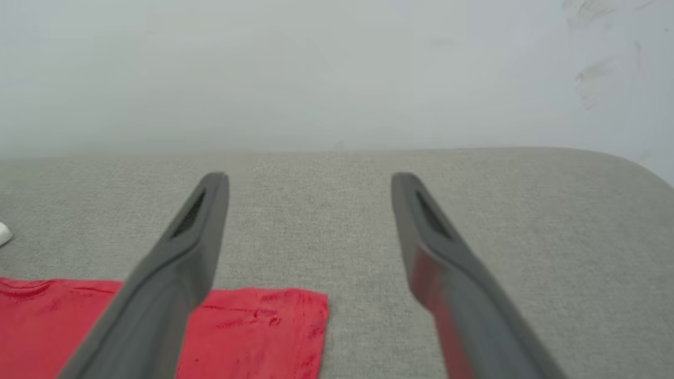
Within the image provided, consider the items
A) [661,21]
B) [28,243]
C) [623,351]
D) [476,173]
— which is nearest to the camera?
[623,351]

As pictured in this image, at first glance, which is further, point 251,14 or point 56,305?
point 251,14

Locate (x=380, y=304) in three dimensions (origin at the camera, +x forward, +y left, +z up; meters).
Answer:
(0.278, -0.028, -0.076)

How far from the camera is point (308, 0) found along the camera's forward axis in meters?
0.521

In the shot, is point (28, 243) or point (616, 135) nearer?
point (28, 243)

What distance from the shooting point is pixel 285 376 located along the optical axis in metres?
0.236

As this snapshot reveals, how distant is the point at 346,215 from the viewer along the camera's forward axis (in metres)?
0.355

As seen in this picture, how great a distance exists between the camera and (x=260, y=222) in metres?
0.348

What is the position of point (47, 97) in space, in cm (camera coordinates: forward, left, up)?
(60.7, 46.8, 14.7)

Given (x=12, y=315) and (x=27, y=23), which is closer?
(x=12, y=315)

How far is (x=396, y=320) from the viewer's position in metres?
0.269

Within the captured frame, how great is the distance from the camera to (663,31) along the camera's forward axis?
0.538 m

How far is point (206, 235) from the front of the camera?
84 mm

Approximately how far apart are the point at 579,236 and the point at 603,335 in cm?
9.2

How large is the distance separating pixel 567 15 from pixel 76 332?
62.9 centimetres

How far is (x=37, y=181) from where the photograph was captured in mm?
424

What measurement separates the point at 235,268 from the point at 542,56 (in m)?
0.498

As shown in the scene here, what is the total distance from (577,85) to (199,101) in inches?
21.59

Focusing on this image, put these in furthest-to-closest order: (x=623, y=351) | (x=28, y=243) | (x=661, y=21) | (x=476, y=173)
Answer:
1. (x=661, y=21)
2. (x=476, y=173)
3. (x=28, y=243)
4. (x=623, y=351)

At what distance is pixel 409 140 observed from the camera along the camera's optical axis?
25.15 inches

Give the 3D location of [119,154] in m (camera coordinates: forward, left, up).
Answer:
(0.664, 0.372, 0.060)

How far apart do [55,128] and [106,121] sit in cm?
9.8

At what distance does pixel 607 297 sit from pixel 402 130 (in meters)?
0.386
